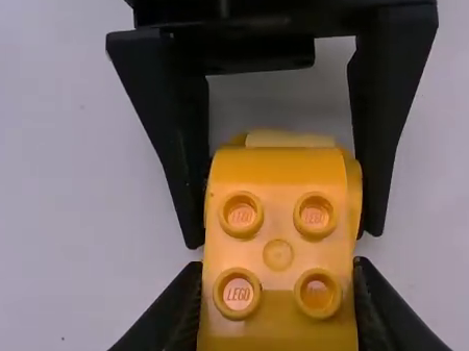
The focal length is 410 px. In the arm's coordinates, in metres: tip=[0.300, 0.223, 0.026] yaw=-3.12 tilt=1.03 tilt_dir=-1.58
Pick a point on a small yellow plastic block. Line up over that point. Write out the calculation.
Small yellow plastic block: at (285, 193)
Going straight down, the gripper lands at: (276, 282)
Offset right in the image ≈ 0.001 m
Offset up in the image ≈ 0.016 m
Image right, in the arm's axes = (cos(yaw), sin(yaw)) = (cos(-3.12), sin(-3.12)) = (-1.000, -0.022)
Image up, in the arm's axes = (-sin(yaw), cos(yaw)) = (0.022, -1.000)
Move = offset right × image right + offset up × image up = 0.001 × (-1.000, -0.022) + 0.016 × (0.022, -1.000) = (-0.001, -0.016) m
New position = tip + move = (0.300, 0.223) + (-0.001, -0.016) = (0.299, 0.207) m
Distance to move = √((-0.001)² + (-0.016)²) = 0.016 m
Lined up to begin with (within 0.02 m)? 0.016 < 0.02, so yes
